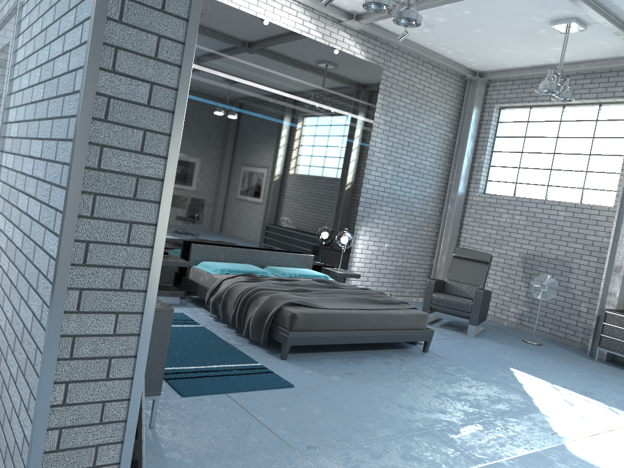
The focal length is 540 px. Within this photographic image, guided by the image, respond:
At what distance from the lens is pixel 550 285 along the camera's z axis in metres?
7.24

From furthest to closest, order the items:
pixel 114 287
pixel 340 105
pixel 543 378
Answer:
1. pixel 340 105
2. pixel 543 378
3. pixel 114 287

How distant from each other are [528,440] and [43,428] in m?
3.29

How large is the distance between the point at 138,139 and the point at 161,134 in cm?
7

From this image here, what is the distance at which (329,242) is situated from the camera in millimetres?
7807

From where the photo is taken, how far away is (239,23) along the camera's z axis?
647 centimetres

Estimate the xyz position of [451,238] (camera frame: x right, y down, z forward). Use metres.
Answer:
(2.37, 0.08, 9.16)

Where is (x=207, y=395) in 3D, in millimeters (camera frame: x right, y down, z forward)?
(-695, 1076, 3595)

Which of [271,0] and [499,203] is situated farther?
[499,203]

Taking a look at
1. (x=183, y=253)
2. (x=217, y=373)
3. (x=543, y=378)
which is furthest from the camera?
(x=183, y=253)

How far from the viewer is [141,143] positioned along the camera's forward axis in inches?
65.1

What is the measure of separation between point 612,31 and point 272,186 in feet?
14.4

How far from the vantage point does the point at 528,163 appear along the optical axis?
8663mm

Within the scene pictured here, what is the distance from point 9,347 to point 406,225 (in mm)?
7407

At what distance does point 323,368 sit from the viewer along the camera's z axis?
4.62 metres

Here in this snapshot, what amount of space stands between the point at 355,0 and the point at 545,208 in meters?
4.13

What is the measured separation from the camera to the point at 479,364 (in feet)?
18.6

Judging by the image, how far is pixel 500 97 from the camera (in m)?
8.96

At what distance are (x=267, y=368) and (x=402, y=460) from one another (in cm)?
150

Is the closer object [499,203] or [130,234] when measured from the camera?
[130,234]

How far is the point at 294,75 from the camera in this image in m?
7.03

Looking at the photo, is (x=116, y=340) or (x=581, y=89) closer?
(x=116, y=340)

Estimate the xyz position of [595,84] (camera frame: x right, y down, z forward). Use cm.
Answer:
(405, -214, 774)
